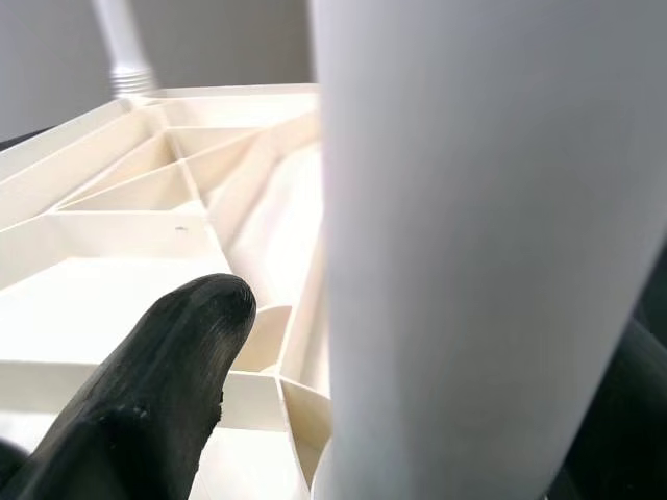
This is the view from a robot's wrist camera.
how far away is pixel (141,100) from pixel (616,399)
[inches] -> I'd say 17.0 inches.
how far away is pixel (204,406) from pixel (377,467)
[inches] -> I'd say 1.2 inches.
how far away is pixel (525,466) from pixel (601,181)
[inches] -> I'd say 1.7 inches.
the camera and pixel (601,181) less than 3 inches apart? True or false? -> true
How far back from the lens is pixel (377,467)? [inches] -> About 2.5 inches from the camera.
